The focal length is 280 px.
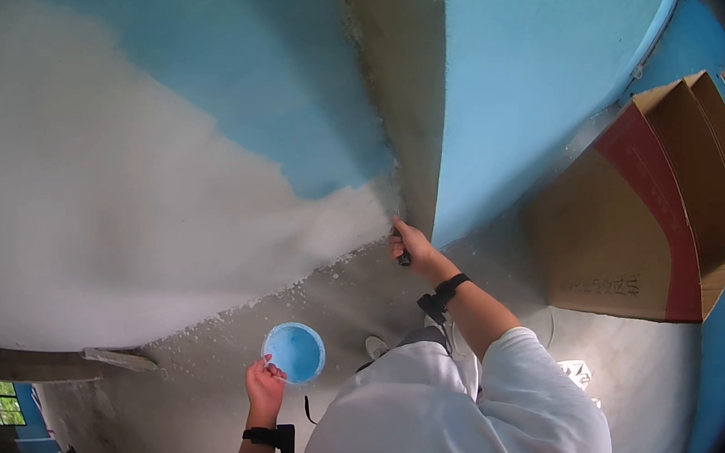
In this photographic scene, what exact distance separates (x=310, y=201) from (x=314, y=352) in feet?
1.356

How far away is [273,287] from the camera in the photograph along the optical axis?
155.2 cm

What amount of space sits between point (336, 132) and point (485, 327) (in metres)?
0.449

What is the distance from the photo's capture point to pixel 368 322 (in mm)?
1445

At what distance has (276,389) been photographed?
54.4cm

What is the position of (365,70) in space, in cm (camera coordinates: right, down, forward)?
(0.8, -25.8, 41.6)

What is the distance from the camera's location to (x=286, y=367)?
28.76 inches

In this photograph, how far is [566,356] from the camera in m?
1.132

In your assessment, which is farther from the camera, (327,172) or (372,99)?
(327,172)

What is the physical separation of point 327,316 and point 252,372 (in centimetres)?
98.6

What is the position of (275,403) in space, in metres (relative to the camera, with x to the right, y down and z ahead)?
(-0.180, 0.384, 0.499)

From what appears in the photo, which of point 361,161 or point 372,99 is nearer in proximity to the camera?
point 372,99

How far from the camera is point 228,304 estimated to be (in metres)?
1.528

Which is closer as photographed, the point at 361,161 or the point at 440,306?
the point at 440,306

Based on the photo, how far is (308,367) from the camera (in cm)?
70.4

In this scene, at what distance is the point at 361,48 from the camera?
1.206 ft

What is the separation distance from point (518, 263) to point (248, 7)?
1.450 metres

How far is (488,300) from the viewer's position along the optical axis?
422 millimetres

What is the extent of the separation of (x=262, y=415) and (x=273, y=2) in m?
0.688

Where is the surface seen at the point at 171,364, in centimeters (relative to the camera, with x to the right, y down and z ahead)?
(-145.3, 109.4, 162.1)

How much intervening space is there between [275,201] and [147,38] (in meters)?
0.495
